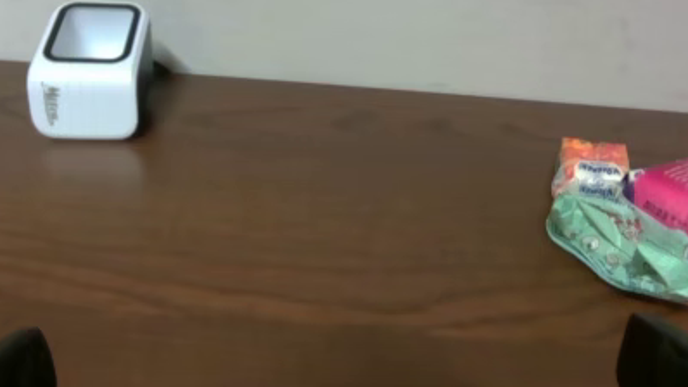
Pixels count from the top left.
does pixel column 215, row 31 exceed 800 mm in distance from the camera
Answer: No.
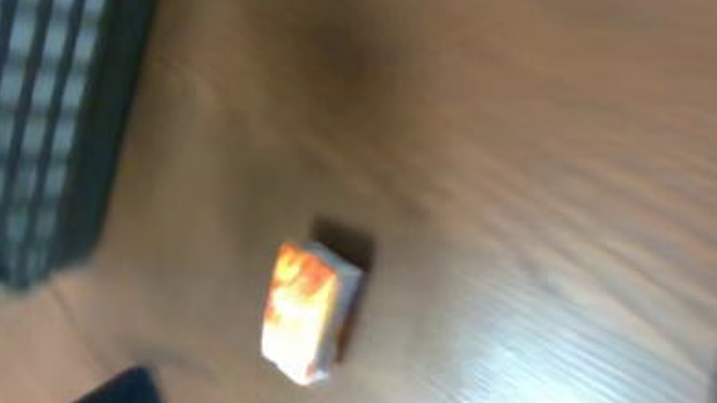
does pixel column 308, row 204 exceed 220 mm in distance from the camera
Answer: Yes.
